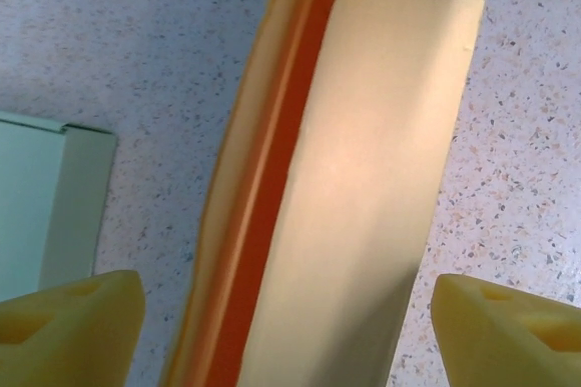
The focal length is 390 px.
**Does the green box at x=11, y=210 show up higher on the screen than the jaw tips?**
Yes

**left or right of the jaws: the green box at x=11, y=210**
Left

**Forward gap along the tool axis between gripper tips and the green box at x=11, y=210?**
4 in

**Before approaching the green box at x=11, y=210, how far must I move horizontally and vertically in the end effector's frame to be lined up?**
6 in left; 2 in down

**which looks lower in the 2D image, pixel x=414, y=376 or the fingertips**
Pixel x=414, y=376

